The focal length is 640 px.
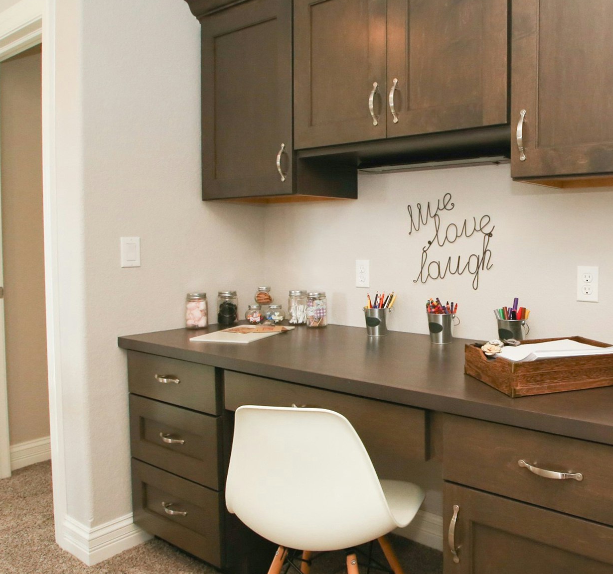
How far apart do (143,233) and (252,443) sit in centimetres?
123

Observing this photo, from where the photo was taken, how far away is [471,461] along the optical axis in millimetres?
1360

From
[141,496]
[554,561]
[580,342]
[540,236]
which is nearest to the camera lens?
[554,561]

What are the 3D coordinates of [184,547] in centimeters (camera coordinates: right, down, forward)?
(-43, 91, 219)

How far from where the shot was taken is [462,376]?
1.57m

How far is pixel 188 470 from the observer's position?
2159 millimetres

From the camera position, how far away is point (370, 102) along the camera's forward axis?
1978 millimetres

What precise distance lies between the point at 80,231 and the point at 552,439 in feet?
5.60

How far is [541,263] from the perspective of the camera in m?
1.98

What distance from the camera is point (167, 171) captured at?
252 cm

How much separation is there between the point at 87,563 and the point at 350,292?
1.39m

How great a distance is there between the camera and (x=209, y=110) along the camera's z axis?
2585 mm

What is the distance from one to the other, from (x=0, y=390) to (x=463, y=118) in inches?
99.6

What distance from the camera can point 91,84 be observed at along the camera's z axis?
2.27 meters

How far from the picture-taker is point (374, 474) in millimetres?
1378

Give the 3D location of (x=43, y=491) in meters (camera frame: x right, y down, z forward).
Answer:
(-1.22, 0.95, 2.97)

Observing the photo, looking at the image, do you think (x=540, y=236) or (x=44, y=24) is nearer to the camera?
(x=540, y=236)

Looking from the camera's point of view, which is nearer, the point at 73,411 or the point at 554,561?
the point at 554,561

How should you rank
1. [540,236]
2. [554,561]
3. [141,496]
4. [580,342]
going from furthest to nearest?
[141,496] > [540,236] > [580,342] > [554,561]

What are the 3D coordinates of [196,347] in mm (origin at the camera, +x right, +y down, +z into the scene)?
(-364, 203, 2127)

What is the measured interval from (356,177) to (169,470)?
4.24 ft

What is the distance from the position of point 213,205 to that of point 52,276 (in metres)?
0.69

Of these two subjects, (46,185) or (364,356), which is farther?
(46,185)
